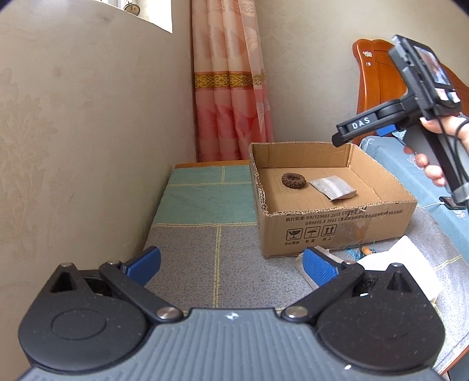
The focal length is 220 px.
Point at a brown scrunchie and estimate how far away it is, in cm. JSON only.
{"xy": [292, 180], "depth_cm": 39.3}
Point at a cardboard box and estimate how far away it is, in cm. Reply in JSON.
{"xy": [295, 220], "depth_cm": 24.4}
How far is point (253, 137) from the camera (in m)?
0.894
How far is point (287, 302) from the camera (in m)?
0.226
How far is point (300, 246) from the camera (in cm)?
27.0
